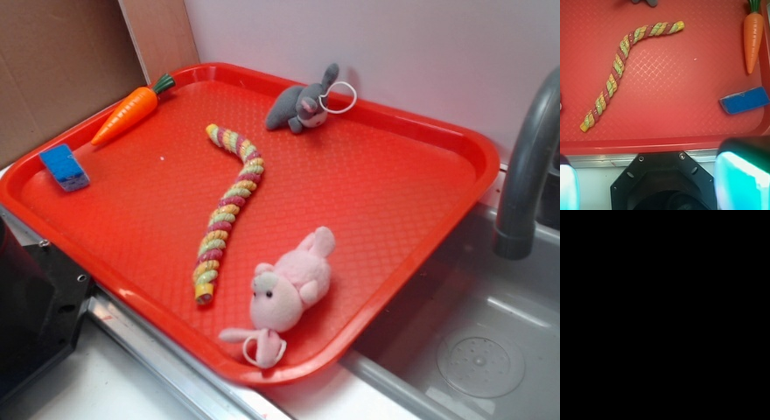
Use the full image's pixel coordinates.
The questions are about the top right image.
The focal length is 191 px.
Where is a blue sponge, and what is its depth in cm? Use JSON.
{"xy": [746, 100], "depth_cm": 27.7}
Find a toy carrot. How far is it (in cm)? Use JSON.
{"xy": [752, 38], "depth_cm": 28.2}
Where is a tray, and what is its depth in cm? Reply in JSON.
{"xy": [704, 73], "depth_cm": 29.7}
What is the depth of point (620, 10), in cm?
30.7
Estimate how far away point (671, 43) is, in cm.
30.1
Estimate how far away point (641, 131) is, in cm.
28.7
